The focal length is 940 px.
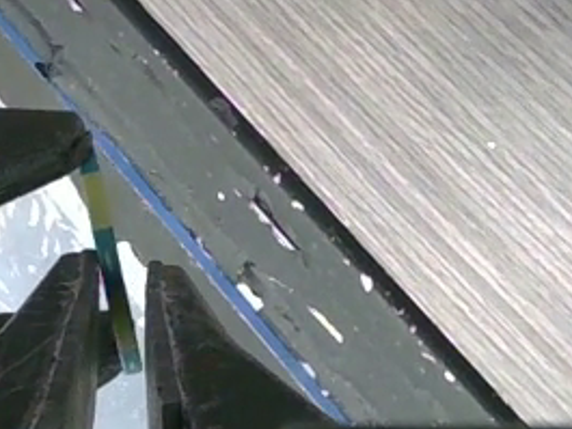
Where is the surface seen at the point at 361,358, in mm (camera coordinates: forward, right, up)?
(275, 20, -41)

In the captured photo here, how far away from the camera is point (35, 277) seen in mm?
426

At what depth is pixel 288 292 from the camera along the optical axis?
28.5 cm

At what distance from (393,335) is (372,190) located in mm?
45

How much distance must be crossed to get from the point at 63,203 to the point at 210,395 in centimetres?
30.0

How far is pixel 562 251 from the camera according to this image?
20.0cm

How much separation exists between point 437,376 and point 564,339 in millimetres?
47

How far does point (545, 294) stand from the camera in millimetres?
210

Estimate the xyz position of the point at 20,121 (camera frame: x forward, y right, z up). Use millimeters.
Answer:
(148, -44, 15)

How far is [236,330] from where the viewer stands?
1.047ft

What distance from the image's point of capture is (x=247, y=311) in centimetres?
30.6

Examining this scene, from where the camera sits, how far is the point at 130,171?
31.7 cm

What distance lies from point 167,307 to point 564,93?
0.097 meters

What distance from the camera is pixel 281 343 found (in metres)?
0.303

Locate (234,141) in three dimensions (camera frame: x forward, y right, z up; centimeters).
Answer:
(26.5, -1.5, 2.1)

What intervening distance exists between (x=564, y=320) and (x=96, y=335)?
110 millimetres

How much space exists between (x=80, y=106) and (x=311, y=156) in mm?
111

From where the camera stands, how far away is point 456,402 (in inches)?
9.95
